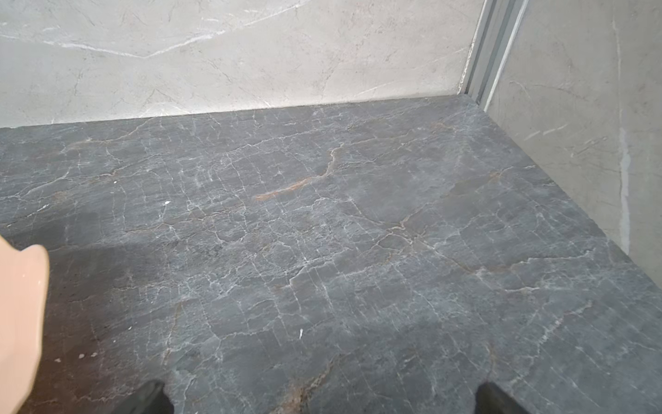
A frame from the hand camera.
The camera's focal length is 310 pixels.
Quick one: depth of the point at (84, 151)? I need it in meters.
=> 0.344 m or so.
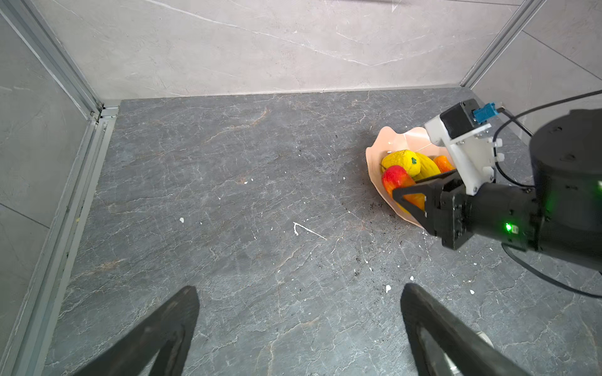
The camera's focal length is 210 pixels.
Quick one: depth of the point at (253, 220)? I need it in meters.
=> 0.394 m or so.
